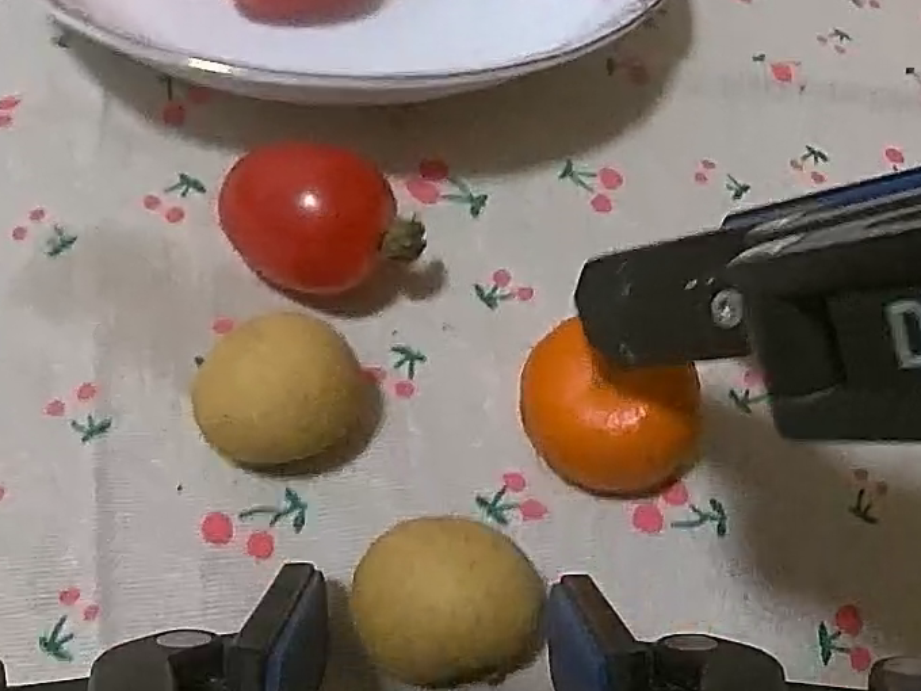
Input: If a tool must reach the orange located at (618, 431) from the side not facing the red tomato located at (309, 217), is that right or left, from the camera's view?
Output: right
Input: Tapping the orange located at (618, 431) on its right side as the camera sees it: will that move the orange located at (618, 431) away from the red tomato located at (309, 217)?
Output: no
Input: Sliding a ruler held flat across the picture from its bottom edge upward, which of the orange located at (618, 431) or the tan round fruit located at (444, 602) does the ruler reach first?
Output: the tan round fruit
